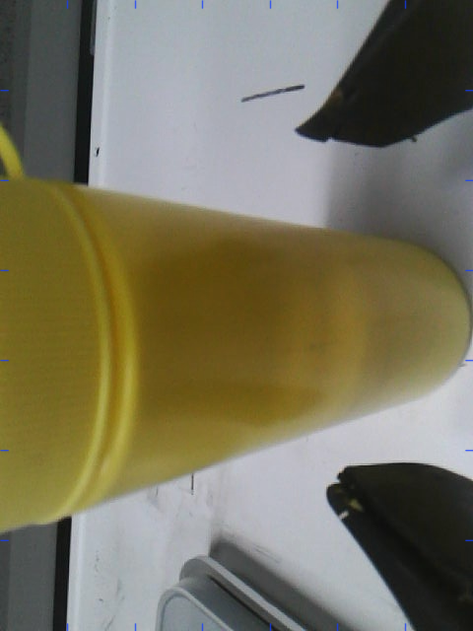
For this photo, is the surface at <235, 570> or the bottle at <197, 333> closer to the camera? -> The bottle at <197, 333>, it seems.
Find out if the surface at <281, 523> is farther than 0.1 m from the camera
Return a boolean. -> True
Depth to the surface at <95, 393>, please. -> It's roughly 0.07 m from the lens.
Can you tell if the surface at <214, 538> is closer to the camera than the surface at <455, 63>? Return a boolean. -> False
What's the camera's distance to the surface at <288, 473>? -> 0.23 m.
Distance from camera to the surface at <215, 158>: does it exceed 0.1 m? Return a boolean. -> True
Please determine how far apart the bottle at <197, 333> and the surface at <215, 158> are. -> It's about 0.20 m.
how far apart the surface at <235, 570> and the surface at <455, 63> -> 0.25 m
